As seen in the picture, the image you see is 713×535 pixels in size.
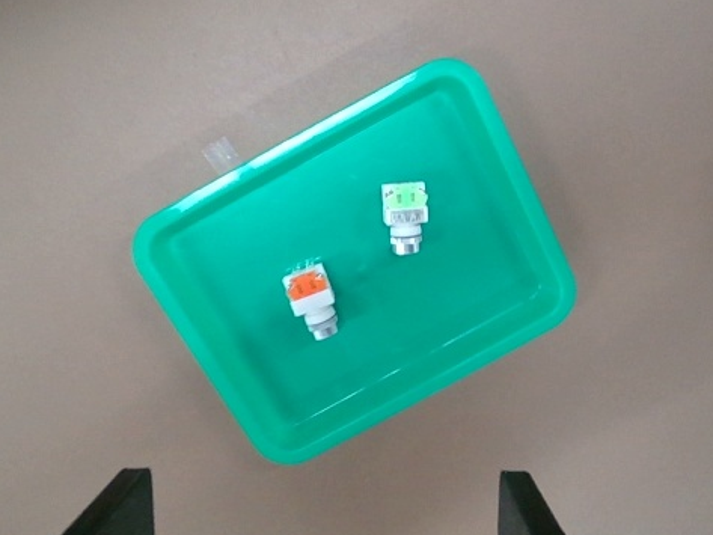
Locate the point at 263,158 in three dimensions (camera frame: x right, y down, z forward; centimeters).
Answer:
(-7.9, -9.2, 49.3)

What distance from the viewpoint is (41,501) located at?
0.57 metres

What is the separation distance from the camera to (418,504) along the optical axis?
60.0cm

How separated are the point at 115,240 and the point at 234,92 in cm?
16.8

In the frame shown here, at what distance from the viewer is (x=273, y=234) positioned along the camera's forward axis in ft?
1.74

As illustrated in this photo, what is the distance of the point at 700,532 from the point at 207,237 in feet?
2.02

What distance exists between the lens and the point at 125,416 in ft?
1.82

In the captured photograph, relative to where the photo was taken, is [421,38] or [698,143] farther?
[698,143]

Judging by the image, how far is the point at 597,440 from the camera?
1.973ft

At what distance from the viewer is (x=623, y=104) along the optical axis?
1.738 feet

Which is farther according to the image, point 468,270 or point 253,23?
point 468,270

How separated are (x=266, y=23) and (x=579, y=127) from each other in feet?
0.97

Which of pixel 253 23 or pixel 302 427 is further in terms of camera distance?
pixel 302 427

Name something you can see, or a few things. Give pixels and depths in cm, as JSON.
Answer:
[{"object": "green tray", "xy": [483, 347], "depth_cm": 54.4}]

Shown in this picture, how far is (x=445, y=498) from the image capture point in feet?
1.97

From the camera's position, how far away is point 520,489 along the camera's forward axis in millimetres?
136

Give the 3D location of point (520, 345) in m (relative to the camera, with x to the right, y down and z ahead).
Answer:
(0.153, 0.073, 0.543)

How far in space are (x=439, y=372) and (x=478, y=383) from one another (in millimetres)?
56
